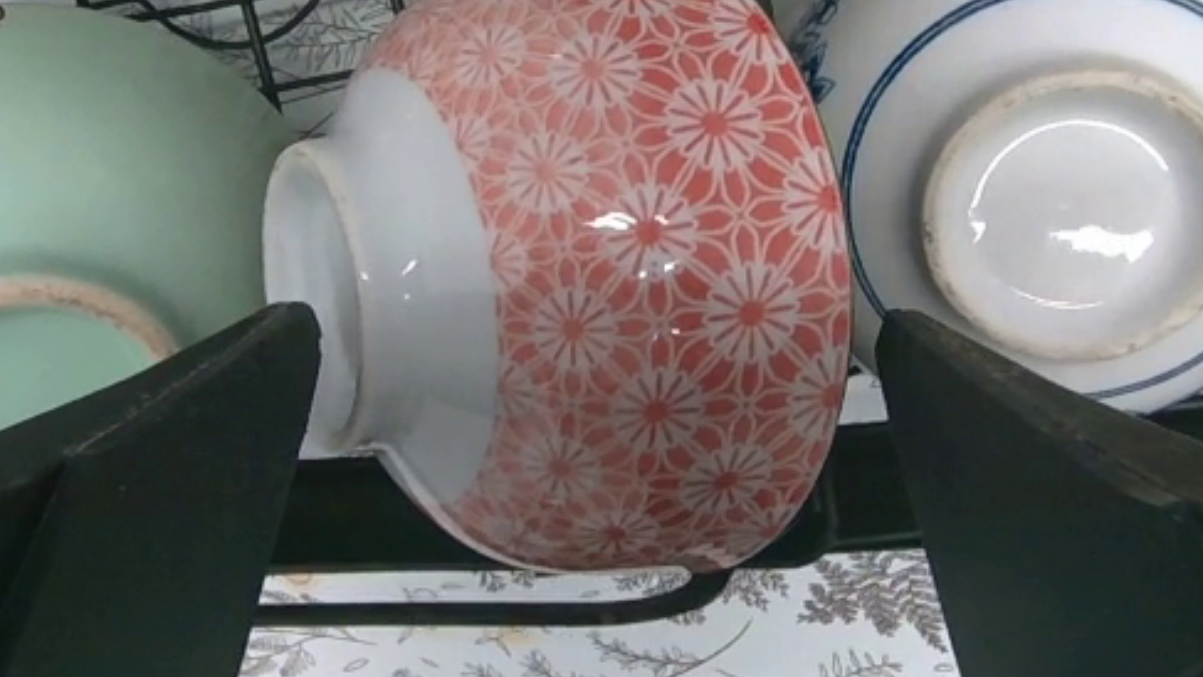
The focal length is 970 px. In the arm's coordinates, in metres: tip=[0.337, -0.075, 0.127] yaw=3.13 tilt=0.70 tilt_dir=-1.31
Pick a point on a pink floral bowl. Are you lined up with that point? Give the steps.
Pink floral bowl: at (557, 233)
Spot straight below the gripper: (596, 328)
Offset right in the image: about 0.000 m
Offset up in the image: about 0.020 m
Image right, in the arm's axes = (cos(yaw), sin(yaw)) = (cos(3.13), sin(3.13)) = (-1.000, 0.012)
Image up, in the arm's axes = (-sin(yaw), cos(yaw)) = (-0.012, -1.000)
Move = offset right * image right + offset up * image up = 0.000 * (-1.000, 0.012) + 0.020 * (-0.012, -1.000) = (0.000, -0.020) m
Target = tip + move = (0.337, -0.075) + (0.000, -0.020) = (0.337, -0.095) m
Distance to move = sqrt(0.000^2 + (-0.020)^2) = 0.02000 m
Lined up (within 0.02 m)? 0.02000 >= 0.02, so no
